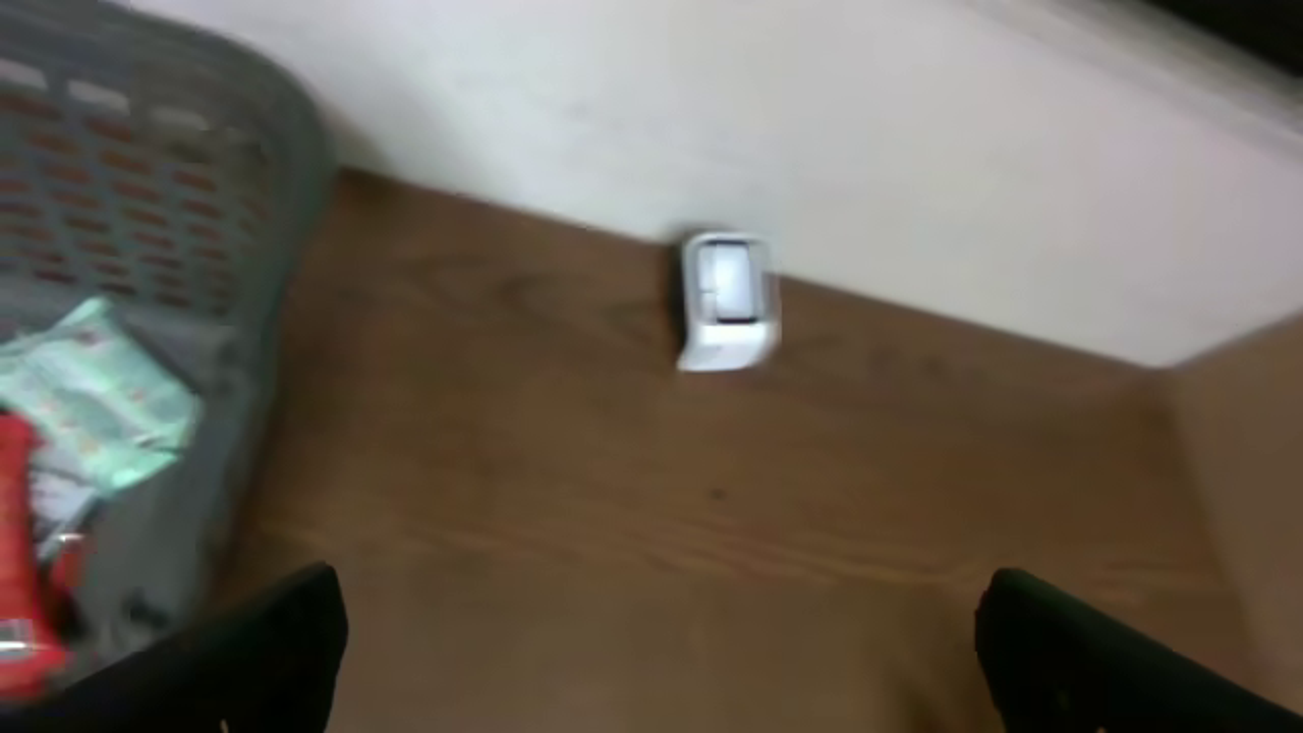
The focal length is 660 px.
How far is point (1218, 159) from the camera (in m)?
0.622
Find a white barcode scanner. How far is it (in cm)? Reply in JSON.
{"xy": [729, 294], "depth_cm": 65.1}
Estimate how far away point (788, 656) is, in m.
0.598
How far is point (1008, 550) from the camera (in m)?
0.749
